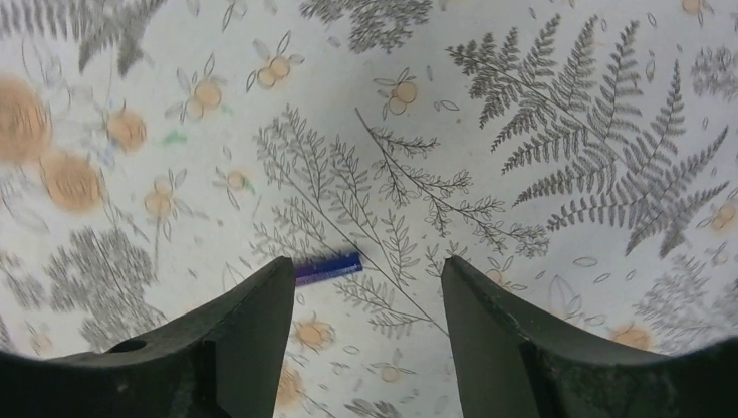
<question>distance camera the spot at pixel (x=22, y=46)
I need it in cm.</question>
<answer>20.1</answer>
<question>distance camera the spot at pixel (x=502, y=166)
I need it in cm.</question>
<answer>21.6</answer>
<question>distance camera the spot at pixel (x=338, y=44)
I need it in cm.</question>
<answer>20.3</answer>
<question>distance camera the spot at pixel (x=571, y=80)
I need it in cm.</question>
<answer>20.8</answer>
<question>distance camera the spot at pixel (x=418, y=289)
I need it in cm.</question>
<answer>22.8</answer>
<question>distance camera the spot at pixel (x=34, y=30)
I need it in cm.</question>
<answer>19.9</answer>
